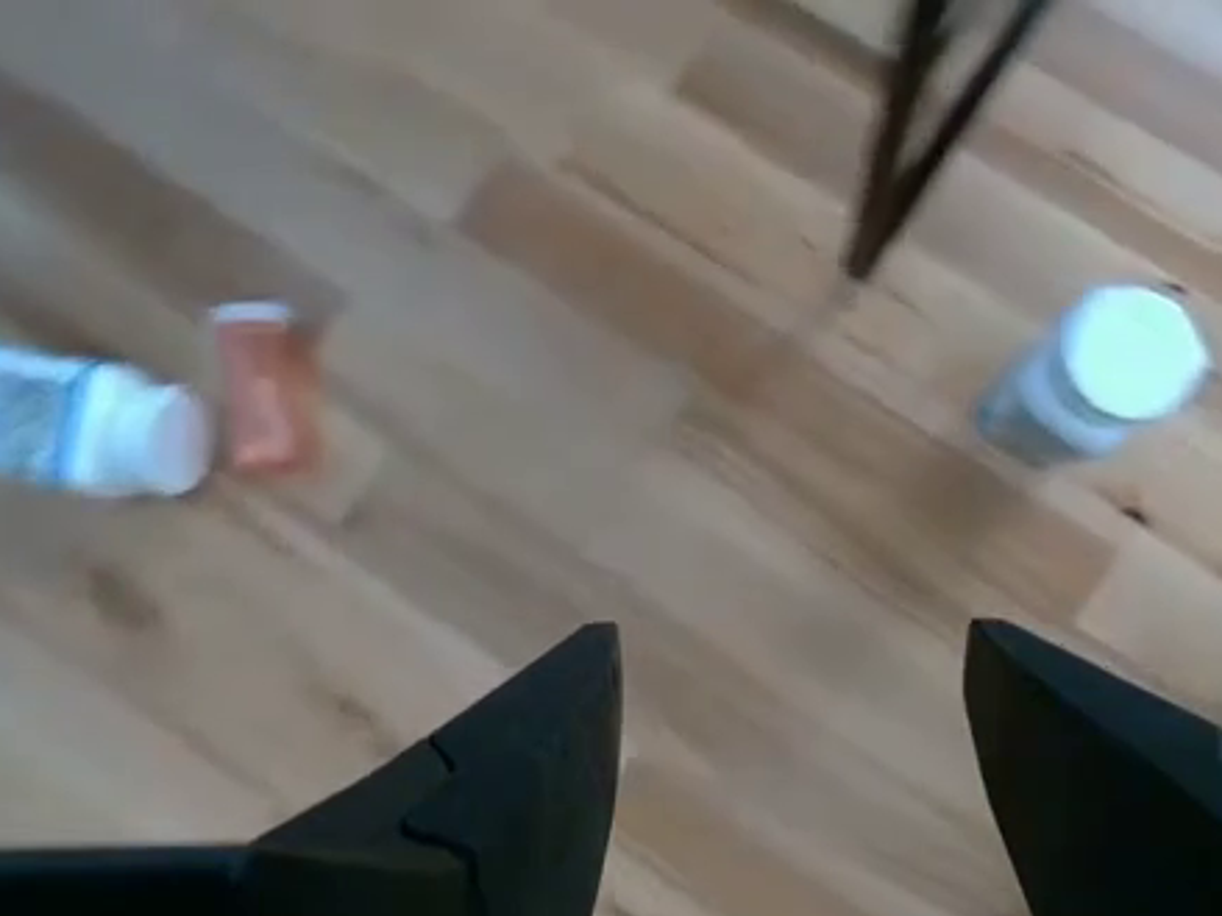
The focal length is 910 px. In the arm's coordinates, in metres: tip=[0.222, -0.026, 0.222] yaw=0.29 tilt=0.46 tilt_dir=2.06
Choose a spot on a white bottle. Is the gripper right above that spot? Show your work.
White bottle: pixel (1095, 377)
Where the gripper would land: (812, 606)
Gap right in the image: about 0.082 m
Gap up in the image: about 0.068 m
Image right, in the arm's axes = (cos(yaw), sin(yaw)) = (cos(0.29), sin(0.29)) = (0.958, 0.286)
Image up, in the arm's axes = (-sin(yaw), cos(yaw)) = (-0.286, 0.958)
Move = gap right * image right + gap up * image up = 0.082 * (0.958, 0.286) + 0.068 * (-0.286, 0.958) = (0.059, 0.089) m
Target = tip + move = (0.222, -0.026) + (0.059, 0.089) = (0.281, 0.063) m
Distance to move = sqrt(0.059^2 + 0.089^2) = 0.107 m
Lined up (within 0.02 m)? 0.107 >= 0.02, so no
